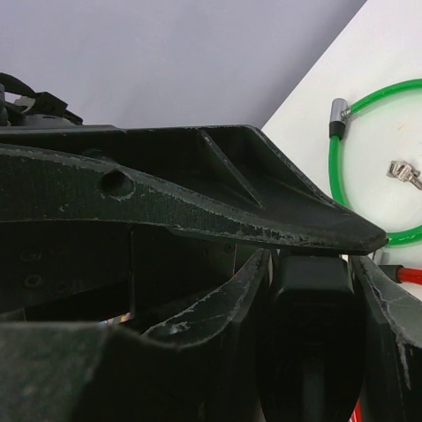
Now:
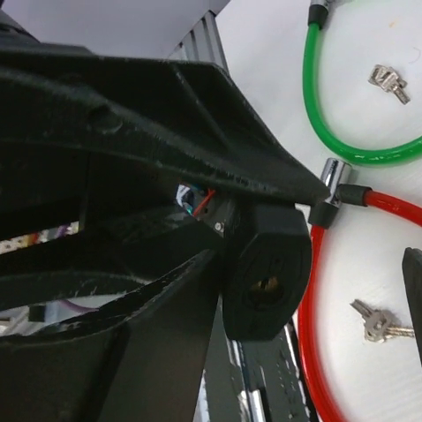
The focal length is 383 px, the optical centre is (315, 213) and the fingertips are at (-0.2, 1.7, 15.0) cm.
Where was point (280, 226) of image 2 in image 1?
[314, 280]
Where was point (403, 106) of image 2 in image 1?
[419, 191]
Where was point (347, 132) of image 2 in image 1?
[374, 220]
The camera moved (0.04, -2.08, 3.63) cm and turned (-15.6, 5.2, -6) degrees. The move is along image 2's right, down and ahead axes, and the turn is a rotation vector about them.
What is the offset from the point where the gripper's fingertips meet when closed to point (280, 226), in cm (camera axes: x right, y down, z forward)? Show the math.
In image 1: (314, 280)
Lens distortion: small
With the camera's turn undone = (314, 280) rotated by (15.6, -5.2, 6) degrees = (278, 173)
Parallax in y = 173 - 226 = -53 px
Pixels from centre = 173 - 213 = -40 px
Depth = (focal length * move down - pixels from centre * move ahead) / parallax = (383 * (-2.08) - (-40) * 3.63) / (-53) = (-796.64 - (-145.2)) / (-53) = -651.44 / (-53) = 12.3 cm
Right of the camera = (x - centre x) * depth / focal length = (280 - 315) * 12.3 / 383 = -1.1 cm
Down from the camera = (y - centre y) * depth / focal length = (226 - 213) * 12.3 / 383 = 0.4 cm
Offset = (right, down, depth) - fingertips = (-1.1, 0.4, 12.3) - (-0.2, 1.7, 15.0) = (-0.9, -1.3, -2.7) cm
Between the fingers? no
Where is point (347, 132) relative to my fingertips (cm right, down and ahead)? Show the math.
In image 1: (374, 220)
Lens distortion: small
With the camera's turn undone = (374, 220) rotated by (15.6, -5.2, 6) degrees = (344, 119)
Parallax in y = 119 - 132 = -13 px
Pixels from centre = 119 - 213 = -94 px
Depth = (focal length * move down - pixels from centre * move ahead) / parallax = (383 * (-2.08) - (-94) * 3.63) / (-13) = (-796.64 - (-341.22)) / (-13) = -455.42 / (-13) = 35.0 cm
Right of the camera = (x - centre x) * depth / focal length = (347 - 315) * 35.0 / 383 = 2.9 cm
Down from the camera = (y - centre y) * depth / focal length = (132 - 213) * 35.0 / 383 = -7.4 cm
Offset = (right, down, depth) - fingertips = (2.9, -7.4, 35.0) - (-0.2, 1.7, 15.0) = (3.1, -9.1, 20.0) cm
Between the fingers? no
